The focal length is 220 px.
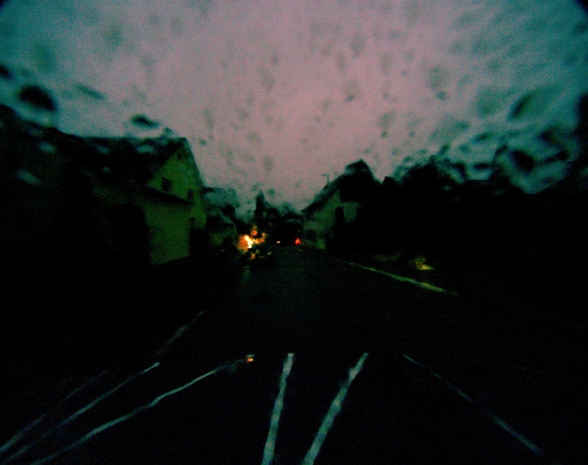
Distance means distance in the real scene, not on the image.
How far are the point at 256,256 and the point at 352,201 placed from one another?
15.2 m

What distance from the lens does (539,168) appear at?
5.63 m

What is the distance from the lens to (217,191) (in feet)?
116

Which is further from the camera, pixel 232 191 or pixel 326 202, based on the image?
pixel 232 191

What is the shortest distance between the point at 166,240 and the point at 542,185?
13419mm

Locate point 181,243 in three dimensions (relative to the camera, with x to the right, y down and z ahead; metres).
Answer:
(-6.29, 0.60, 12.37)

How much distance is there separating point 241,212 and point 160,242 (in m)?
33.3

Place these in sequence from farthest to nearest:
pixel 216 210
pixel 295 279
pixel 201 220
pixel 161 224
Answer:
1. pixel 216 210
2. pixel 201 220
3. pixel 161 224
4. pixel 295 279

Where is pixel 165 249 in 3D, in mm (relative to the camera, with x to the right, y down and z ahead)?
(-6147, 807, 10506)

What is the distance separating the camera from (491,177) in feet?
52.5

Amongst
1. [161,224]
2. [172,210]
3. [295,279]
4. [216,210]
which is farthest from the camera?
[216,210]

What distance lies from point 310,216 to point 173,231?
2581cm

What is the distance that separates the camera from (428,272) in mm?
10099

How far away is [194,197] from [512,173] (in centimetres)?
2329

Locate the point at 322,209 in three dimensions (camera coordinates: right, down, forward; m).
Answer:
(3.48, -2.80, 27.10)

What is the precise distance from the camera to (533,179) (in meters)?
5.74

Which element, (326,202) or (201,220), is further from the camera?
(326,202)

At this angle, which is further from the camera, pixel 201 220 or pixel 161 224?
pixel 201 220

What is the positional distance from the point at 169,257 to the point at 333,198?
18.8 metres

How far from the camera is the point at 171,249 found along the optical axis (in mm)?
11225

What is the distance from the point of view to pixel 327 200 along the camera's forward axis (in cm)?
2357

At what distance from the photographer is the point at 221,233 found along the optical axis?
23.4 meters

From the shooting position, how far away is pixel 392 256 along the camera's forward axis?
12.2 meters
